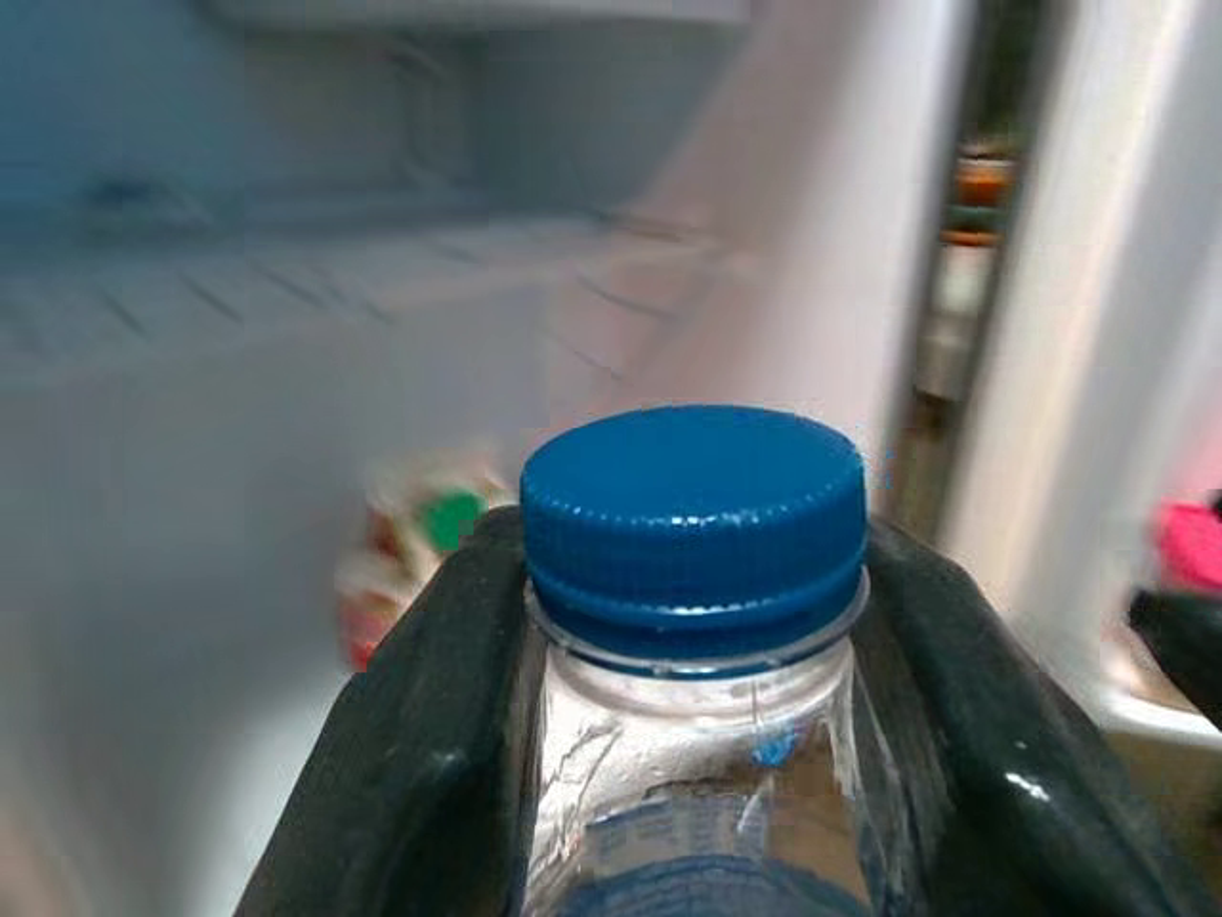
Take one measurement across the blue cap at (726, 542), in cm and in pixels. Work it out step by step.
Real span ≈ 3.0 cm
Endpoints: (526, 542), (865, 542)
Apparent span = 865 - 526 = 339 px
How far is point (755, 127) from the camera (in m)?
0.36
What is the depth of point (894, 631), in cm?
6.9
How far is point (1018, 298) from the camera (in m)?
0.30
